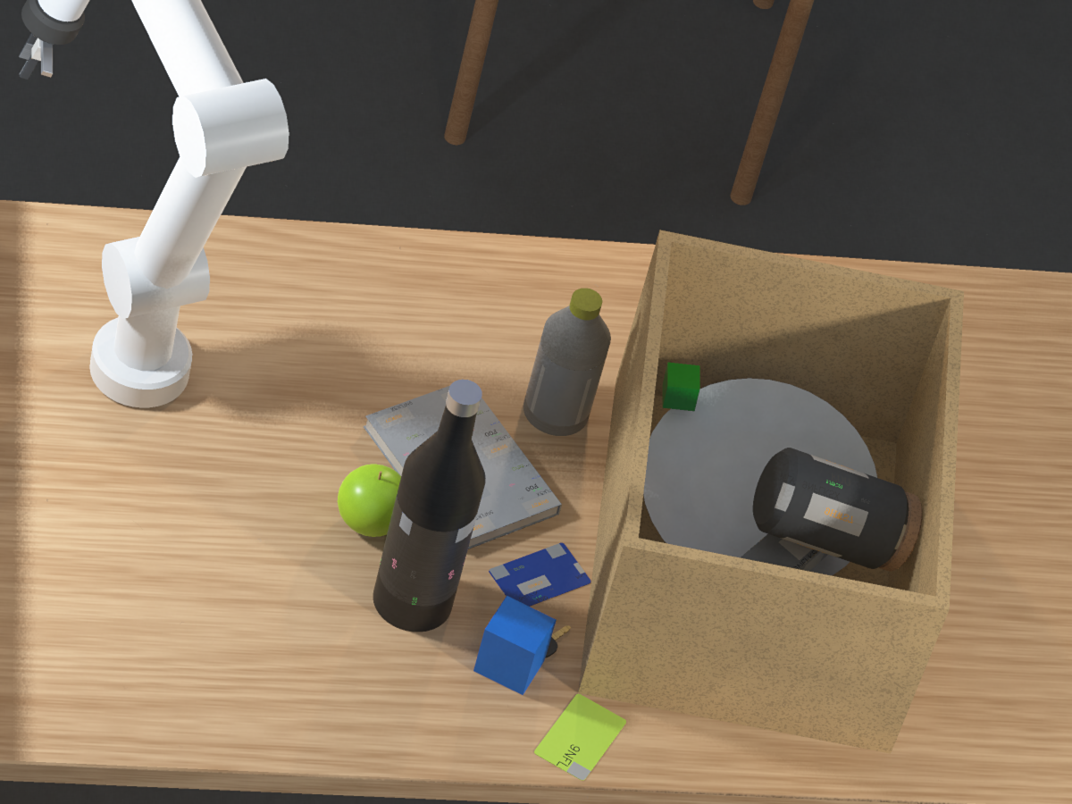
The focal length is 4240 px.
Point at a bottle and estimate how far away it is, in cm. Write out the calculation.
Position in the image: (432, 520)
Opposite edges: (397, 495), (476, 515)
Apparent size = sqrt((476 - 397)^2 + (515 - 495)^2) = 81 px
Physical size: about 7.4 cm
Depth = focal length * physical size / apparent size = 4240 * 7.4 / 81 = 387.4 cm
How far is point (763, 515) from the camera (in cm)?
395.9
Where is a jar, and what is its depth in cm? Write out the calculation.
Position in the image: (837, 510)
Opposite edges: (758, 483), (918, 538)
Apparent size = sqrt((918 - 758)^2 + (538 - 483)^2) = 169 px
Physical size: about 15.8 cm
Depth = focal length * physical size / apparent size = 4240 * 15.8 / 169 = 396.4 cm
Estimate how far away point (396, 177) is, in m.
5.428
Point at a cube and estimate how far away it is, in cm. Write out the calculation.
Position in the image: (681, 387)
Opposite edges: (679, 409), (683, 364)
Apparent size = sqrt((683 - 679)^2 + (409 - 364)^2) = 45 px
Physical size: about 4.4 cm
Depth = focal length * physical size / apparent size = 4240 * 4.4 / 45 = 414.6 cm
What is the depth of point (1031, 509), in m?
4.215
